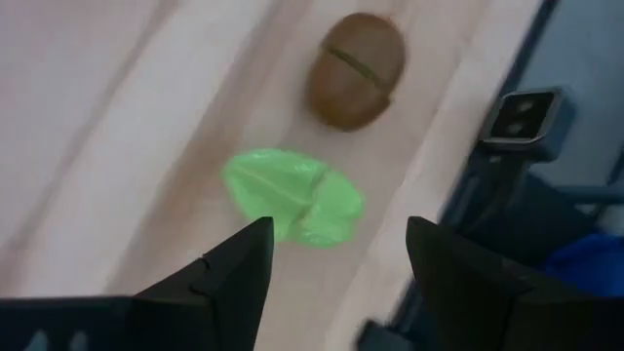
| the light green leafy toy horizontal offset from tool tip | left by 2.6cm |
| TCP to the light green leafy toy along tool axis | 5.7cm |
